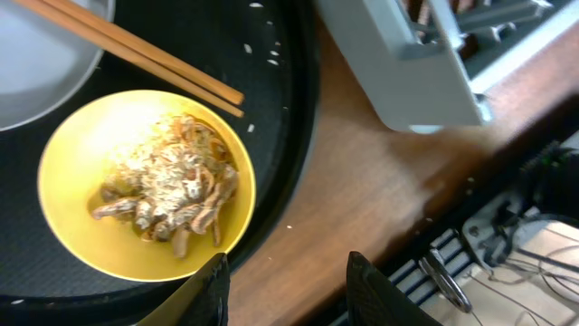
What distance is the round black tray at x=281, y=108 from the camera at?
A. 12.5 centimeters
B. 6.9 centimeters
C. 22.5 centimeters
C
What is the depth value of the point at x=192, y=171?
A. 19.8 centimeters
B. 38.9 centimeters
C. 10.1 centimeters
A
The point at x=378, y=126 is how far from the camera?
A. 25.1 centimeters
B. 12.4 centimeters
A
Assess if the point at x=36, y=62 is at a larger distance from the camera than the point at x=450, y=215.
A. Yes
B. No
B
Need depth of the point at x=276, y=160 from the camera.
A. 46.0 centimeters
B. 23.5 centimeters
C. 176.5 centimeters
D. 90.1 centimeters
B
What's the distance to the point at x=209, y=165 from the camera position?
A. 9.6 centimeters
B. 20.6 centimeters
B
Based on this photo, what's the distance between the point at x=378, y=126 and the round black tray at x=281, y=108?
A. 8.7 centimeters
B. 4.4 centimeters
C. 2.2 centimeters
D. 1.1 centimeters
A
